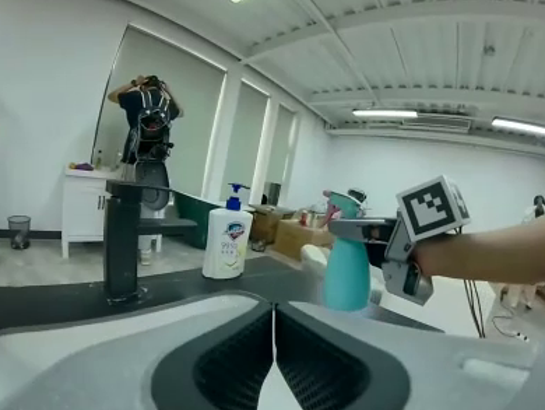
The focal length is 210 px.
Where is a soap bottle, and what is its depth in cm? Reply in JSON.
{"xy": [227, 242], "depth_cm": 40.9}
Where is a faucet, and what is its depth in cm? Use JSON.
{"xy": [122, 245], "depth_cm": 26.5}
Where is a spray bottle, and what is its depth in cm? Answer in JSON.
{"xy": [345, 267], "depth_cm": 32.2}
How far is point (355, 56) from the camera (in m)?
2.52
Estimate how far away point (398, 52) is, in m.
2.16
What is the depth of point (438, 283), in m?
1.18
